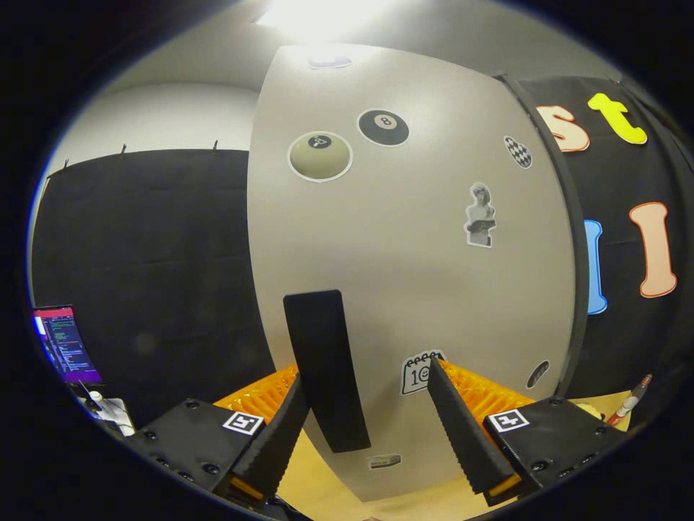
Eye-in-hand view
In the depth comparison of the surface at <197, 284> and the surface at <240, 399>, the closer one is the surface at <240, 399>.
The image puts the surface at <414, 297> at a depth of 159 millimetres.
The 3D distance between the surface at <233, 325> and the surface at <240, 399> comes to 916 millimetres.
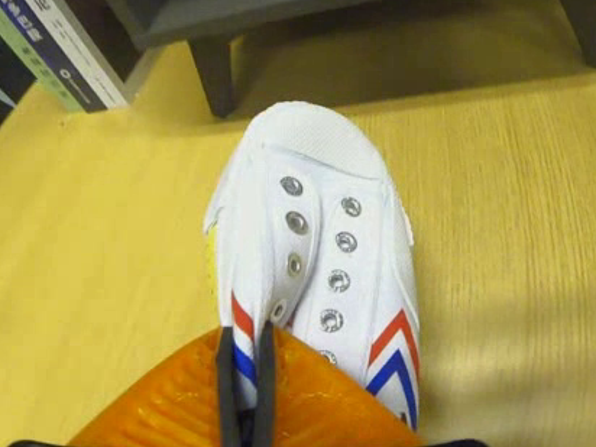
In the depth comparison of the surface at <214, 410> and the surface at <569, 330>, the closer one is the surface at <214, 410>.
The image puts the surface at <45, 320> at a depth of 334 millimetres.
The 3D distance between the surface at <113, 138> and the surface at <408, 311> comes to 367 millimetres.
